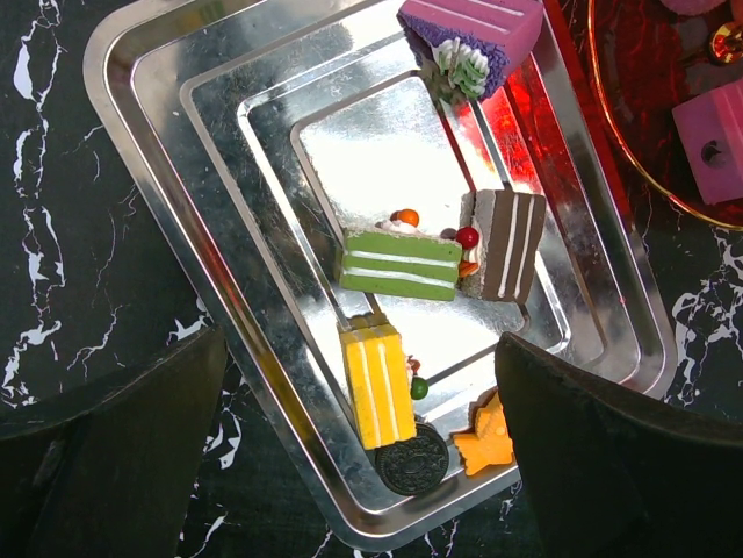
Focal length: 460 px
With y measured upward from the image's bottom edge, which of the yellow sweet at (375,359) or the black cookie comes first when sorting by y ascending?
[A] the black cookie
[B] the yellow sweet

[A]

Which of the yellow sweet or the black cookie leaves more empty space between itself and the top of the image?
[A] the yellow sweet
[B] the black cookie

[B]

